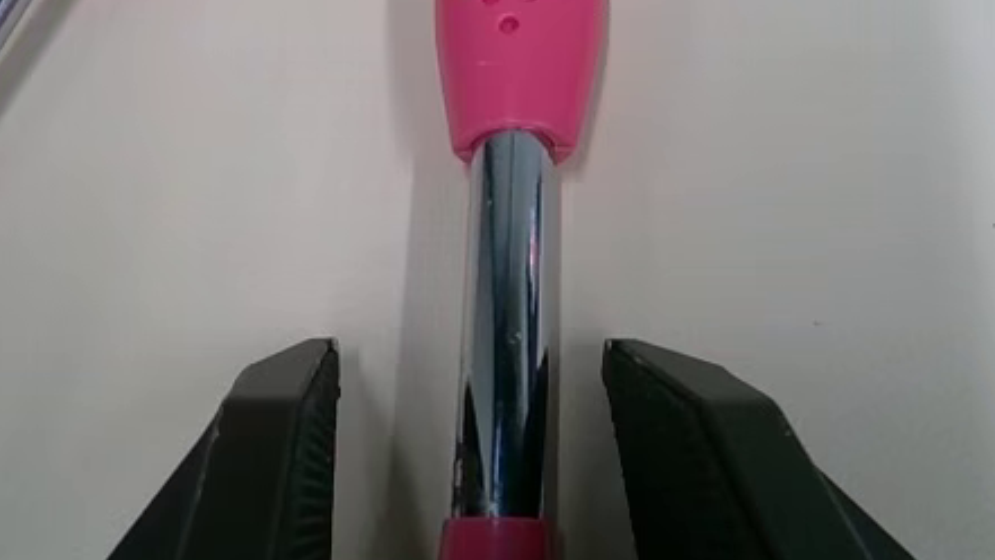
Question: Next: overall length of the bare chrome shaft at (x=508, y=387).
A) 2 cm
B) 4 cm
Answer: B) 4 cm

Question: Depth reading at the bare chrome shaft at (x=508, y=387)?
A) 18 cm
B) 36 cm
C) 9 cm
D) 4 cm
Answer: C) 9 cm

